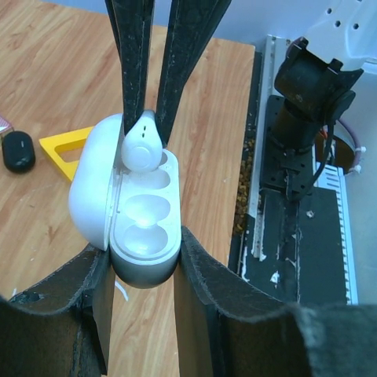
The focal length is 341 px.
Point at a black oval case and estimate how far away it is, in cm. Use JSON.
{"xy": [18, 150], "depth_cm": 42.9}
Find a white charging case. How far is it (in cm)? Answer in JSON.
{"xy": [144, 228], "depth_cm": 11.4}
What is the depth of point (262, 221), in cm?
42.9
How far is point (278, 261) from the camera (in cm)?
39.4
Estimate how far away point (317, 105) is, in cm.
40.2
